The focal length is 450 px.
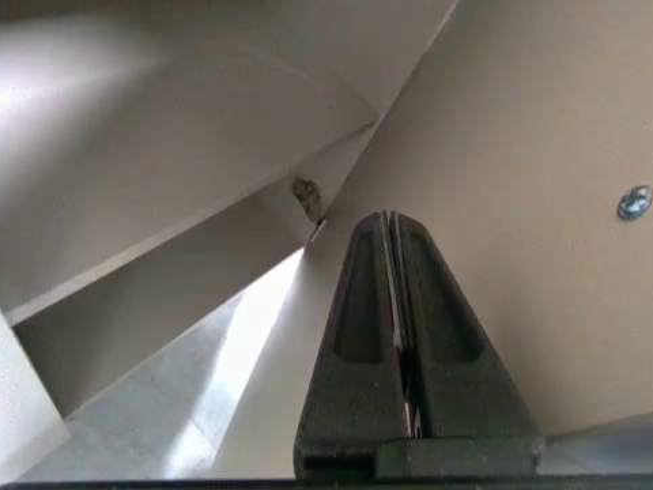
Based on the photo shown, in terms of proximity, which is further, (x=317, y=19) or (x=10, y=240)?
(x=317, y=19)

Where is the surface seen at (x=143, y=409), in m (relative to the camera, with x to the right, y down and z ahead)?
(-0.256, 0.231, 0.636)

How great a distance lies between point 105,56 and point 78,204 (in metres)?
0.15

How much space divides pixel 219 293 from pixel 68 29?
351 millimetres

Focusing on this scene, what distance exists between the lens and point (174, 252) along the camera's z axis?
2.059 feet

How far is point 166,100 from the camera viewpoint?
39.2 cm

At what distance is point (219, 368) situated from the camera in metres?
0.69

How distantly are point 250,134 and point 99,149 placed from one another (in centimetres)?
12.4

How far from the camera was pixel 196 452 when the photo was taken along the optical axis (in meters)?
0.63

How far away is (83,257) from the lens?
303 mm

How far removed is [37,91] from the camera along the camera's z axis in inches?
13.72

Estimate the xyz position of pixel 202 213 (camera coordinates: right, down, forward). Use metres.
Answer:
(-0.097, -0.025, 0.357)

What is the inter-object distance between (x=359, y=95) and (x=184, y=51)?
0.599 ft

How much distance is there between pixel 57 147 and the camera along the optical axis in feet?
1.10

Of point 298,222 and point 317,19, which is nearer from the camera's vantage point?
point 317,19

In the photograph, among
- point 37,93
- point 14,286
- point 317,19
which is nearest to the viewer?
point 14,286

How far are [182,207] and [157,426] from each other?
0.42m

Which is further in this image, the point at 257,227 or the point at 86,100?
the point at 257,227

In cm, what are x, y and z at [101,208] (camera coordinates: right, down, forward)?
(-16.0, -2.6, 32.6)

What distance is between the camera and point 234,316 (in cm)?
73.5

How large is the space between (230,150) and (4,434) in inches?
11.33

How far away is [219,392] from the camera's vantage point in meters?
0.68

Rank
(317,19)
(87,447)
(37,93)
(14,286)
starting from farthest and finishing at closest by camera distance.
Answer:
(87,447), (317,19), (37,93), (14,286)
